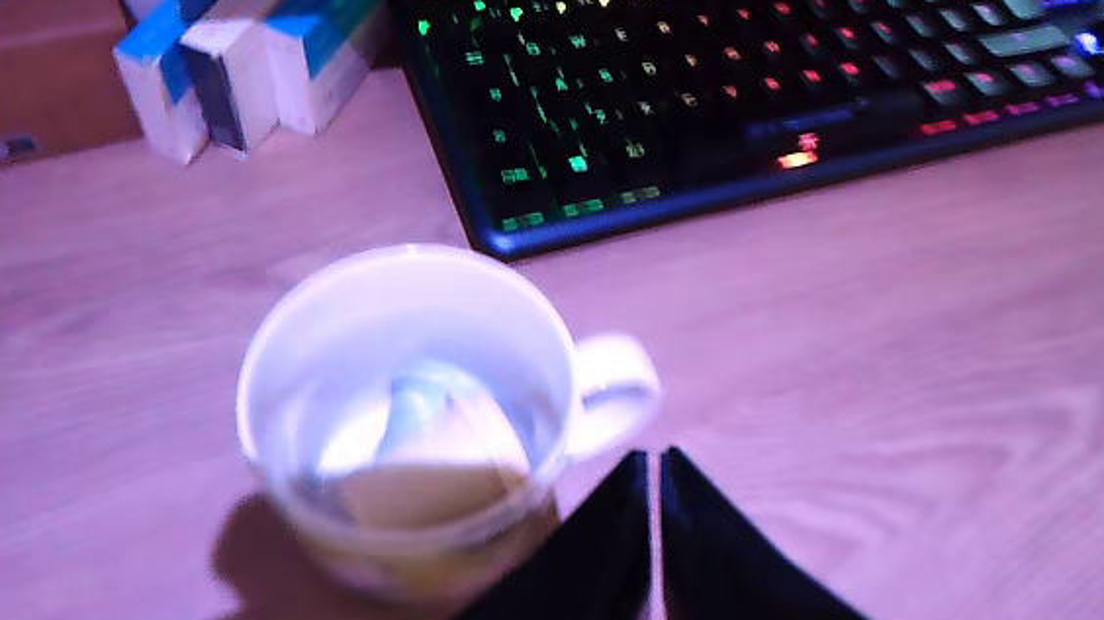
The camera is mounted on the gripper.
What is the distance between the camera and the coffee cup?
22.7 cm.

Teleop here, how wide is the coffee cup so I can set the jaws?
8.2 cm.

